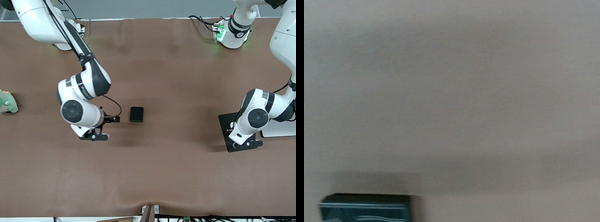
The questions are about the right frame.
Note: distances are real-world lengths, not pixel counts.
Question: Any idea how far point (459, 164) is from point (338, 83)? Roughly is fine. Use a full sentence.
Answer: The distance from point (459, 164) to point (338, 83) is 109mm.

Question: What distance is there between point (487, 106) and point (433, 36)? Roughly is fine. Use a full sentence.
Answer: Measured in 3D, the distance from point (487, 106) to point (433, 36) is 62mm.

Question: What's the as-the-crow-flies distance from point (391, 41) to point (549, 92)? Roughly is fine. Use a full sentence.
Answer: A straight line from point (391, 41) to point (549, 92) would be 118mm long.

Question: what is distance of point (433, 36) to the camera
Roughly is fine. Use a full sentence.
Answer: From the viewpoint of this photo, point (433, 36) is 258mm away.

